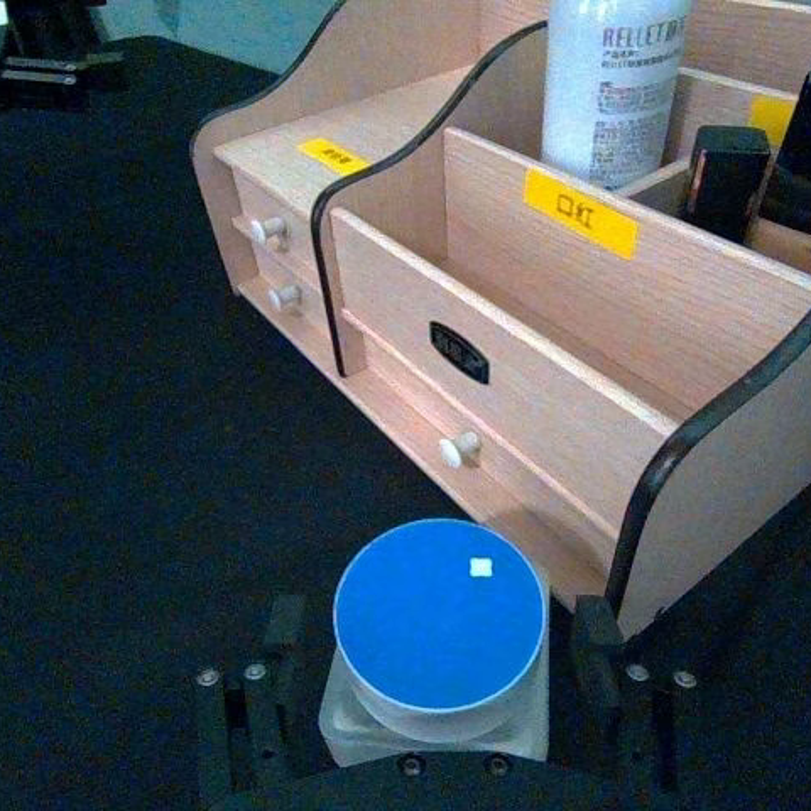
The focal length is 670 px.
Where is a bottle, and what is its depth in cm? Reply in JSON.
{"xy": [614, 49], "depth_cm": 20.7}
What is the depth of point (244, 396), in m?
0.319
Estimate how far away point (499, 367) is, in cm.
20.5
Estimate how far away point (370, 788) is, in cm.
9.9
